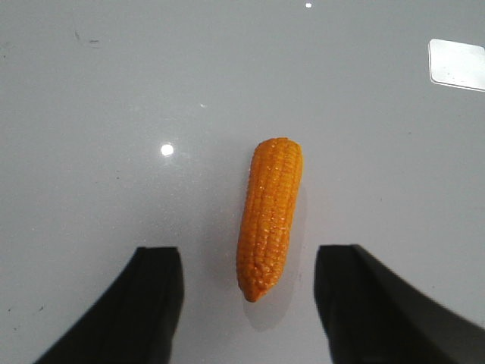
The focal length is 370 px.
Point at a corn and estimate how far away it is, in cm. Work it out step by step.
Pixel: (276, 164)
Opposite edges: (253, 301), (281, 137)
Size in pixels = sqrt((281 - 253)^2 + (301 - 137)^2) = 166 px
True size ≈ 13.4 cm
Depth = focal length * true size / size in pixels = 370 * 13.4 / 166 = 29.9 cm
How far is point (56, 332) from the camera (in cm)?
27.9
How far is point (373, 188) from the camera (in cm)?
34.8
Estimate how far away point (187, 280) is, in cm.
30.1
